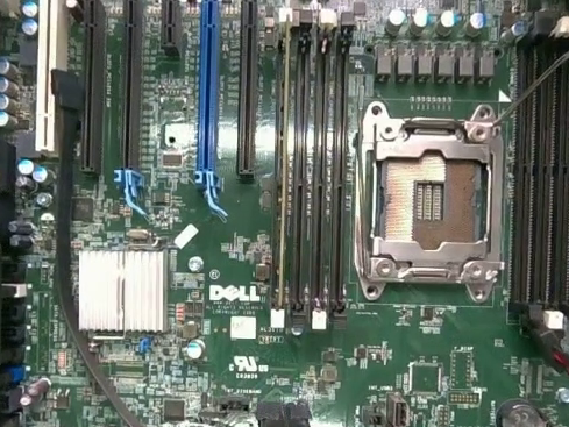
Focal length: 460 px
Width of the silver heatsink please. Write numbers in words.
Two inches.
Determine the distance from the open CPU socket at (x=428, y=204) to the silver heatsink at (x=121, y=289). Write numbers in words.
Seven inches.
